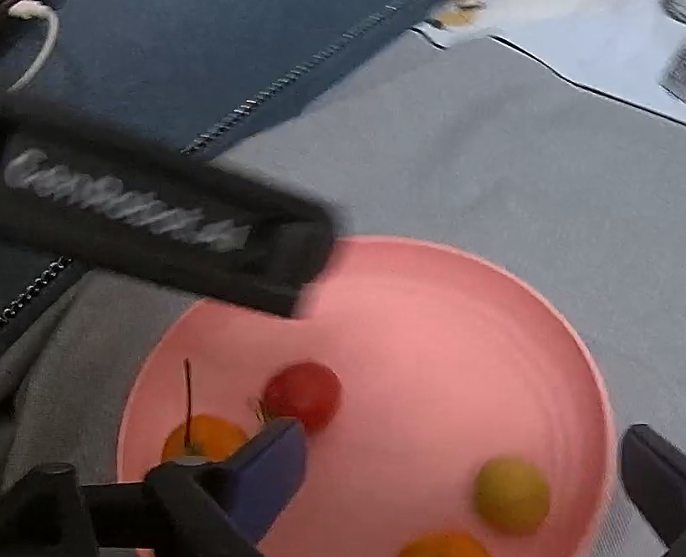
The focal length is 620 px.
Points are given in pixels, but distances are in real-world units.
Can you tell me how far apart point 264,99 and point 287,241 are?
13.16 inches

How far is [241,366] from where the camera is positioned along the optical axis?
285 mm

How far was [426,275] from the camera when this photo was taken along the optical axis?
0.298 metres

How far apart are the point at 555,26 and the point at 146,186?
0.484 metres

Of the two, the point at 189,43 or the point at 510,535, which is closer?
the point at 510,535

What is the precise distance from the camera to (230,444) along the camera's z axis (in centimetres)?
23.5

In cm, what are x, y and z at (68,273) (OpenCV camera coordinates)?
(-15.2, -0.3, 32.0)

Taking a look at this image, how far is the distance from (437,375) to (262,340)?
0.084 m

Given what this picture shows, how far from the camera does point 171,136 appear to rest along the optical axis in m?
0.355

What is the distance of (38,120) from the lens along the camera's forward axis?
0.076 m

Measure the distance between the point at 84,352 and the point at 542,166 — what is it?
0.926 ft

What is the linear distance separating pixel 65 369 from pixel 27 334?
0.035 meters

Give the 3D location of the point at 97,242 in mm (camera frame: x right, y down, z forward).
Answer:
(-37, -5, 88)

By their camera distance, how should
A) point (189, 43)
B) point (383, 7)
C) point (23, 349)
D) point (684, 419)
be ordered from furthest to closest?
point (383, 7)
point (189, 43)
point (23, 349)
point (684, 419)

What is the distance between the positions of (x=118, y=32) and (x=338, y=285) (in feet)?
0.597

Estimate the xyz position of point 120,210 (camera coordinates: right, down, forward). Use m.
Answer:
(-0.033, -0.010, 0.088)

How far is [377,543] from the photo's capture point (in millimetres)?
225

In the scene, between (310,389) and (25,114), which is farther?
(310,389)

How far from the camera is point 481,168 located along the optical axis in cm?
37.1

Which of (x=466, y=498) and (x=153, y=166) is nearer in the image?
(x=153, y=166)

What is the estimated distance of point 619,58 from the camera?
1.442 ft

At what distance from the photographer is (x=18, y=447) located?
0.255 meters

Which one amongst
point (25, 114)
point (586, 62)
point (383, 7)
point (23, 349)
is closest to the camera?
point (25, 114)
